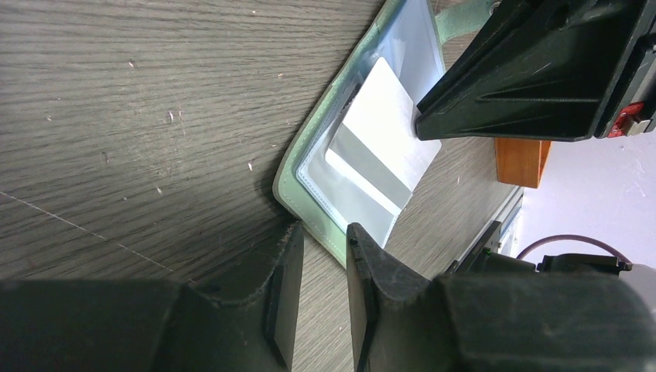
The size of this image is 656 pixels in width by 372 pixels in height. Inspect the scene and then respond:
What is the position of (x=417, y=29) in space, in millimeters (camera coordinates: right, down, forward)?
(53, -93, 195)

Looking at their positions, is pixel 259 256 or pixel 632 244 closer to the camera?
pixel 259 256

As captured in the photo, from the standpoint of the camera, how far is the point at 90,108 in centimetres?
8.3

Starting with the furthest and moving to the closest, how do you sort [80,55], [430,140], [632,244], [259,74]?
[632,244] → [430,140] → [259,74] → [80,55]

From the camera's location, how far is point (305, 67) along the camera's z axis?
138 mm

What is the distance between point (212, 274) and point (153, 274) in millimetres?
22

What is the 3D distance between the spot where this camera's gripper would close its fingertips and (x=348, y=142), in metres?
0.043

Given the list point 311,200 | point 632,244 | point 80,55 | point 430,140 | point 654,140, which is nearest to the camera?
point 80,55

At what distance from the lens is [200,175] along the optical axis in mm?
110

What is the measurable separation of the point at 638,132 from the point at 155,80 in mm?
193

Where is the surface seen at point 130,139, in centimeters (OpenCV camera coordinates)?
(-5.5, -1.4, 9.2)

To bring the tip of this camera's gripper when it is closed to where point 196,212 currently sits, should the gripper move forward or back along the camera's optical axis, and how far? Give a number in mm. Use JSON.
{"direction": "back", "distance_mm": 37}

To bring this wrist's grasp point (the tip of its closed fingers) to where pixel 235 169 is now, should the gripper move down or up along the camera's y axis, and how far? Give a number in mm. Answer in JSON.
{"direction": "up", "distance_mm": 25}

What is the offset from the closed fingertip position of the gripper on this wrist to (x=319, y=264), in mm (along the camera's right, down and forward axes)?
(-2, 21, 22)

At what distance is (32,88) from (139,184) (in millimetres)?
32

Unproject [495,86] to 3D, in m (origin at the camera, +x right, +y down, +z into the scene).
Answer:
(0.077, -0.047, 0.153)

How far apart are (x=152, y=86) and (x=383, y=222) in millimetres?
139

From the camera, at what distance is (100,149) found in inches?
3.40

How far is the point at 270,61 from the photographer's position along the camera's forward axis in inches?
4.86

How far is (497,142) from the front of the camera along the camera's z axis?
0.404m

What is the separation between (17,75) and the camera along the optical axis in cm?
7.2

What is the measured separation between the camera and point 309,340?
178mm

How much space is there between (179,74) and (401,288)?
0.282ft

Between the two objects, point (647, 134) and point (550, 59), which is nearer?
point (550, 59)

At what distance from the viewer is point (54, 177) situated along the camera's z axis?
0.263ft

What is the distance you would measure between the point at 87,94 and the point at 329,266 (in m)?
0.132

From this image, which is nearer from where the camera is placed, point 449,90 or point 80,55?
point 80,55
